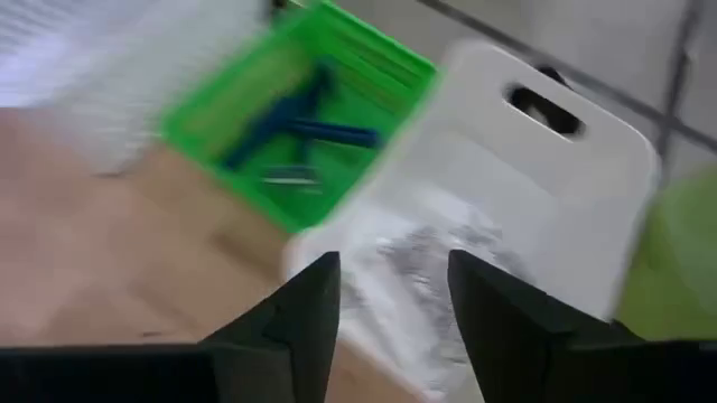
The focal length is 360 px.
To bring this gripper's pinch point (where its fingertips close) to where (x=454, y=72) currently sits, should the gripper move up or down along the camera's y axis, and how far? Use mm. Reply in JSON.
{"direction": "up", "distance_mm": 102}

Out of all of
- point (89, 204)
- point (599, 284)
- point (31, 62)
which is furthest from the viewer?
point (31, 62)

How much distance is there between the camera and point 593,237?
0.218 meters

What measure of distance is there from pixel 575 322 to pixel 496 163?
0.238 meters

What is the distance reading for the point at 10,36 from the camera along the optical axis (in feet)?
0.863

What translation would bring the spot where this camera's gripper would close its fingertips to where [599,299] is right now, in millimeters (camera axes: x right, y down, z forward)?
(103, 29, 65)

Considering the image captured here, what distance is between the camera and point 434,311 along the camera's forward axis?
225 mm

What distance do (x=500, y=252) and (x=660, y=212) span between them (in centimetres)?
9.4

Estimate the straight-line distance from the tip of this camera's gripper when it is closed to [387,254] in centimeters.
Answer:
12.6

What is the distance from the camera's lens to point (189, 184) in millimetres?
249

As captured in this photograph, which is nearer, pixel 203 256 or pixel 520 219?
pixel 203 256

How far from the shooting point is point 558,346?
5.7 cm

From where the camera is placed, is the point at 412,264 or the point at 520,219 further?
the point at 520,219

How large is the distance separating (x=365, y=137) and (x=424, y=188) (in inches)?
3.05

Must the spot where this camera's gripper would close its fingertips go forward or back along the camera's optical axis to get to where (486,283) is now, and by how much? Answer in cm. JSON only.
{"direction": "back", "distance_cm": 2.8}

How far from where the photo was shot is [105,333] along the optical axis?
0.675 feet

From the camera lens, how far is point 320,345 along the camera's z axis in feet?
0.253

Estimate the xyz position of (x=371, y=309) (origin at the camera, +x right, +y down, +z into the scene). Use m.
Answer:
(0.004, 0.067, 0.224)

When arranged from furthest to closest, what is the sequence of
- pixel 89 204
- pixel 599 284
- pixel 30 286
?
1. pixel 89 204
2. pixel 30 286
3. pixel 599 284

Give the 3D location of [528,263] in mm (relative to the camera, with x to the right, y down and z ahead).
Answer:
(114, 43, 253)

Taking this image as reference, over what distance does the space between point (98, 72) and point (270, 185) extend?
16.1cm

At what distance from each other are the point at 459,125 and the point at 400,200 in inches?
3.19

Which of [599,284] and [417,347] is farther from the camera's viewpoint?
[417,347]

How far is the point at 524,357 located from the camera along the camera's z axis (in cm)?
6.6

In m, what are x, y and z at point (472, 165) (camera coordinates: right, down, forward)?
(0.084, -0.028, 0.283)

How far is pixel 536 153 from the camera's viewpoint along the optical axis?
0.266 m

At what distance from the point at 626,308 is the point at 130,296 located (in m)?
0.287
